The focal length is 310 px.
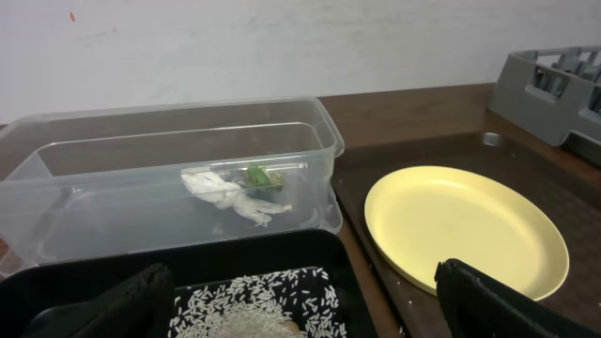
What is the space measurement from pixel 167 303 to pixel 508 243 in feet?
1.067

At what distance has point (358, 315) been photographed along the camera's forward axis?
0.222 m

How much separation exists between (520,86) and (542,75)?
35mm

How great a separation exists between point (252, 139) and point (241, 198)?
119 millimetres

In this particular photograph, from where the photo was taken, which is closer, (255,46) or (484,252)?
(484,252)

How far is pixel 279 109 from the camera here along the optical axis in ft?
1.177

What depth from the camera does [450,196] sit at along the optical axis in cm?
35.9

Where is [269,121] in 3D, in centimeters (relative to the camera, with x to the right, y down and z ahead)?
(-4.0, -5.7, 36.6)

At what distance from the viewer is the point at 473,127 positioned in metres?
0.515

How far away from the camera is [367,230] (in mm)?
316

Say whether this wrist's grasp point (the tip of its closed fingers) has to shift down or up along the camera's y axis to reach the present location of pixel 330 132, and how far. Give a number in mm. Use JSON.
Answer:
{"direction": "up", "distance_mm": 68}

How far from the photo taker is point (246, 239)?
0.850ft

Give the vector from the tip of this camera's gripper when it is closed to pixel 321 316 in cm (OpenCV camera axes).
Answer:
(1.6, 8.4, 14.7)

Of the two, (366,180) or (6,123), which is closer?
(366,180)

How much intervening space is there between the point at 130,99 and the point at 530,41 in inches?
32.62

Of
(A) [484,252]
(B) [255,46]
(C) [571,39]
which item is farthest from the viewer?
(C) [571,39]

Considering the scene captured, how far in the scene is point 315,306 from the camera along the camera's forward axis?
0.250 metres

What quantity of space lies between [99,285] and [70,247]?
54 millimetres

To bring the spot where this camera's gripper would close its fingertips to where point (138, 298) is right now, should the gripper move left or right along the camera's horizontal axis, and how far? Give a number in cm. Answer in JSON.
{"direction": "left", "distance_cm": 4.2}

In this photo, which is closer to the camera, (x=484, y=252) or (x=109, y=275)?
(x=109, y=275)

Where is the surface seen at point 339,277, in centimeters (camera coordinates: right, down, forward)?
(3.1, 9.2, 25.9)

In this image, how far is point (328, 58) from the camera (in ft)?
1.912

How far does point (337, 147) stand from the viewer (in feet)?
0.874

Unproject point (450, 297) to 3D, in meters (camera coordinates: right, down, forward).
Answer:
(0.040, 0.035, 0.083)

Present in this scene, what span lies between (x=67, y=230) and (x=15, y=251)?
0.050 meters

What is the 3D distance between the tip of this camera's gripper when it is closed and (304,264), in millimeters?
191

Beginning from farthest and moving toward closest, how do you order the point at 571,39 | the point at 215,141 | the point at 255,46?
the point at 571,39 > the point at 255,46 > the point at 215,141
